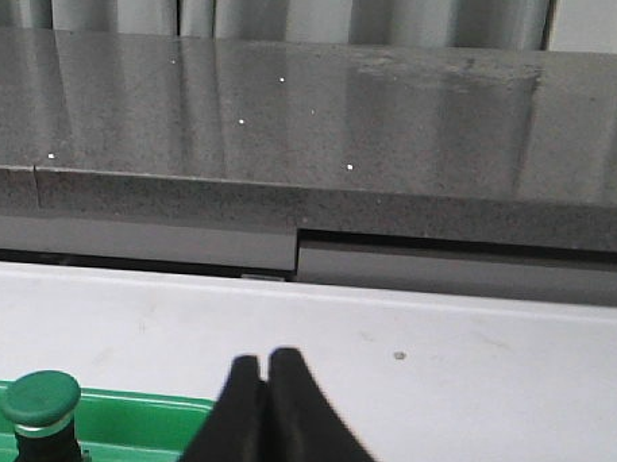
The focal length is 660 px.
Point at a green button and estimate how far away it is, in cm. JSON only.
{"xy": [41, 397], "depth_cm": 33.3}
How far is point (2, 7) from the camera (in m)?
1.128
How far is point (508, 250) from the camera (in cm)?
56.2
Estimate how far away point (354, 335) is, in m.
0.518
